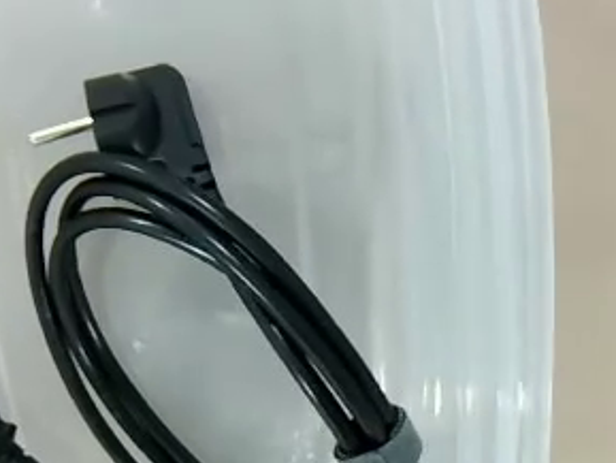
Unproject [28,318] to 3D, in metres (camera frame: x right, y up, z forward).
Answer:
(-0.099, -0.030, 0.261)

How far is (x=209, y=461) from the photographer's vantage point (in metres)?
0.27

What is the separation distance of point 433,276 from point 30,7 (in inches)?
6.58

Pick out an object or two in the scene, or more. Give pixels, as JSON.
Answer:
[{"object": "black cable", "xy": [209, 372]}, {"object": "clear plastic bin", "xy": [529, 212]}]

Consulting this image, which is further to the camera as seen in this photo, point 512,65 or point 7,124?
point 7,124

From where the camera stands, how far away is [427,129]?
10.25 inches

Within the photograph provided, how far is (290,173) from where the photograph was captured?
25.8 cm

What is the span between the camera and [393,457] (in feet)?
0.64

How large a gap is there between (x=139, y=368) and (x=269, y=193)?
0.252 feet

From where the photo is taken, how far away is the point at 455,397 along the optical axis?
0.875ft

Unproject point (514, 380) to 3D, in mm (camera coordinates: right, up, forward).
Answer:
(44, -31, 157)

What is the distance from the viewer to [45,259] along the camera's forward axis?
250 mm

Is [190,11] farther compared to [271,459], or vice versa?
[271,459]

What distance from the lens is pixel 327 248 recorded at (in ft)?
0.86

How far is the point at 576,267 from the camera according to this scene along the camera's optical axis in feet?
0.88

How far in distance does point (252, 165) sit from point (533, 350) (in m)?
0.13

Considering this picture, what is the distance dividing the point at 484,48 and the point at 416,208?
123 millimetres

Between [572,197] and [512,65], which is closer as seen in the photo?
[512,65]
